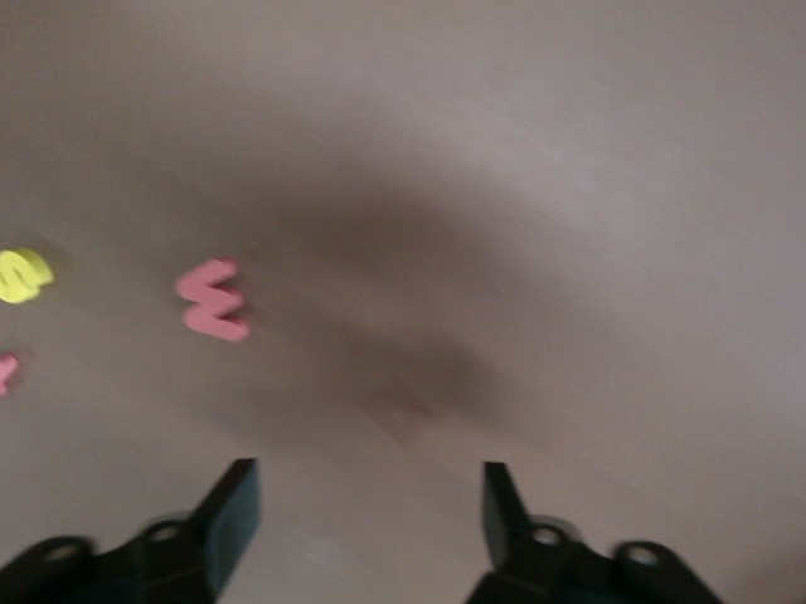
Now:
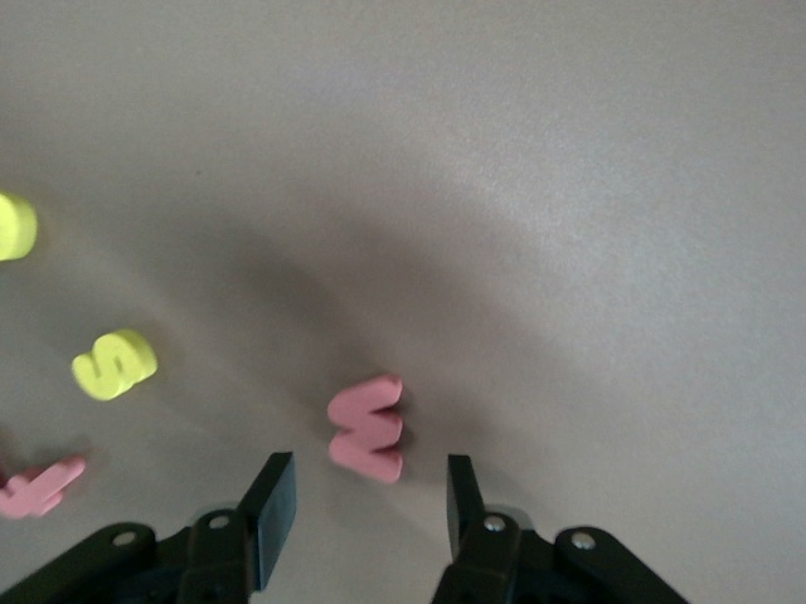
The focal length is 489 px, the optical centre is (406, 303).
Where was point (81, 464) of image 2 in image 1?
[13, 361]
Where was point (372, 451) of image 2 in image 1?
[218, 318]
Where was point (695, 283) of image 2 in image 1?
[440, 150]
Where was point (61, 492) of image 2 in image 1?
[4, 385]
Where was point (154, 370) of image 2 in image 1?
[49, 277]
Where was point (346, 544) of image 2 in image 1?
[217, 396]
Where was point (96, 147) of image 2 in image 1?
out of view
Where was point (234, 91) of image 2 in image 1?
[58, 40]
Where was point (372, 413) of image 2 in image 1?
[212, 288]
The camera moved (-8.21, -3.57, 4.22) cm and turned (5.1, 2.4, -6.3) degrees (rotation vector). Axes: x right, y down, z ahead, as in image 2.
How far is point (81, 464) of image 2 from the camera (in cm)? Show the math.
Same point in image 1: (13, 361)
Lens distortion: small
Corrected for the turn = (13, 361) rotated by (-5.1, -2.4, 6.3) degrees = (-33, 362)
Disparity in x = -33 - 81 = -114 px
Pixels from centre = -33 - 406 = -439 px
Depth = (focal length × move right - pixels from centre × move ahead) / disparity = (489 × (-8.21) - (-439) × 4.22) / (-114) = (-4014.69 - (-1852.58)) / (-114) = -2162.11 / (-114) = 19.0 cm
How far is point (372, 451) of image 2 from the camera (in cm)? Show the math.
Same point in image 1: (218, 318)
Lens distortion: small
Corrected for the turn = (218, 318) rotated by (-5.1, -2.4, 6.3) degrees = (190, 340)
Disparity in x = 190 - 372 = -182 px
Pixels from centre = 190 - 406 = -216 px
Depth = (focal length × move right - pixels from centre × move ahead) / disparity = (489 × (-8.21) - (-216) × 4.22) / (-182) = (-4014.69 - (-911.52)) / (-182) = -3103.17 / (-182) = 17.1 cm
